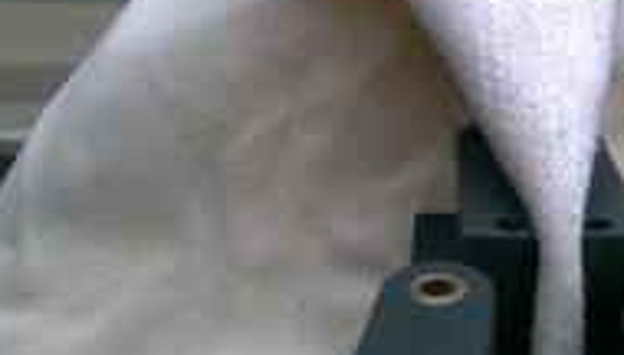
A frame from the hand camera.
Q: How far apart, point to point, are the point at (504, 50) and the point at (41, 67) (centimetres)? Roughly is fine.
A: 151 centimetres
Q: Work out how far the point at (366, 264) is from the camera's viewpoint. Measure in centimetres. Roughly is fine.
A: 15 centimetres
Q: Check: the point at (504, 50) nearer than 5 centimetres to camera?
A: No
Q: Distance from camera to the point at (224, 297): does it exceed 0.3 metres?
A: No
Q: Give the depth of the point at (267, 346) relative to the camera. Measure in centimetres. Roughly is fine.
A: 14 centimetres
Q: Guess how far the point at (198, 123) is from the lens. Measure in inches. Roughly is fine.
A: 6 inches
